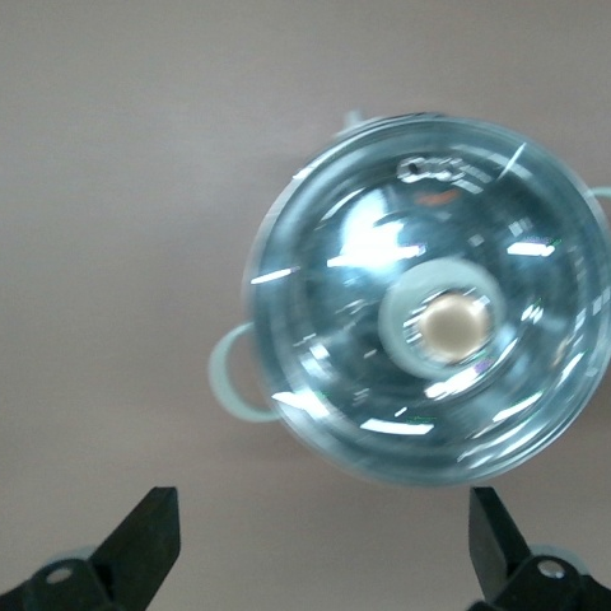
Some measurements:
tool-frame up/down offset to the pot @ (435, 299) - Up: 2.3in
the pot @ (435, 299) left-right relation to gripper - Right
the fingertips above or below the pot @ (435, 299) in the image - Below
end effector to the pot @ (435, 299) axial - 4.2in
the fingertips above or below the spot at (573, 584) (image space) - Above
